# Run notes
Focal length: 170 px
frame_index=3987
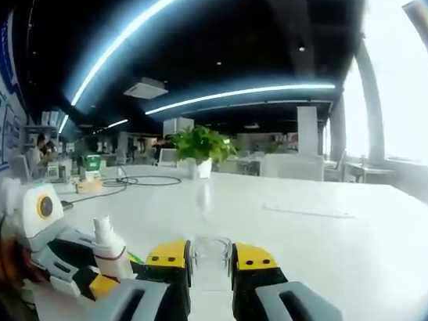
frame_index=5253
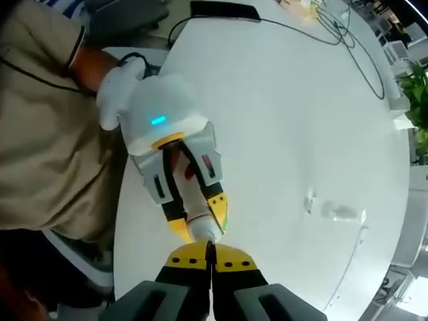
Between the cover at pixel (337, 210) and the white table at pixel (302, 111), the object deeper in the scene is the white table.
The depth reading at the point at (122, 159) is 0.8 ft.
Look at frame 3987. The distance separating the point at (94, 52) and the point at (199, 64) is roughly 6.8 ft.
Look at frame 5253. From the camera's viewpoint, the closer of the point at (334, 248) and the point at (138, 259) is the point at (138, 259).
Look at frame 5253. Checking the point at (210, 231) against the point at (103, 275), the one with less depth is the point at (210, 231).
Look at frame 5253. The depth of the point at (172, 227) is 0.6 ft.
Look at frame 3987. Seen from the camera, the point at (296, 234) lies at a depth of 1.0 ft.
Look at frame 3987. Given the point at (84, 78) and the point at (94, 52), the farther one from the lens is the point at (84, 78).
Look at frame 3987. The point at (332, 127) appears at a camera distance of 13.1 ft.
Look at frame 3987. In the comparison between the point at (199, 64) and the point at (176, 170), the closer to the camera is the point at (176, 170).
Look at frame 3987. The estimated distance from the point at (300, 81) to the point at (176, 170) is 11.3 ft.
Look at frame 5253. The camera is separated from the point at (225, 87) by 0.8 ft.
